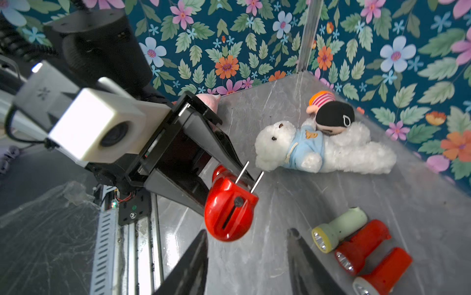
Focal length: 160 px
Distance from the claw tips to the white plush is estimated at 365 mm.
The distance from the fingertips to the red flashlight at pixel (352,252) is 329 mm.
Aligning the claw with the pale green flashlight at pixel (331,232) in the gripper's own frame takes 175 mm right and 210 mm down.
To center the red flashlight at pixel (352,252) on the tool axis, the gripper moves 204 mm right and 222 mm down.
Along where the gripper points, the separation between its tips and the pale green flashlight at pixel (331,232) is 162 mm.
